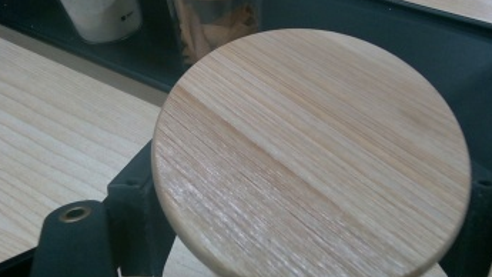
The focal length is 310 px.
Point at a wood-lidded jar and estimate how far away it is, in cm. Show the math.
Location: (311, 153)
Edge pixels: (153, 162), (469, 162)
Span in the image = 469 − 153 = 316 px
Physical span ≈ 7.0 cm
Distance from the camera = focal length × physical span / span in the image = 310 × 7.0 / 316 = 6.9 cm
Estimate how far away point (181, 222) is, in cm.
6.0
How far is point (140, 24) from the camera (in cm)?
25.8
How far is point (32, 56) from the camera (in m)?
0.255
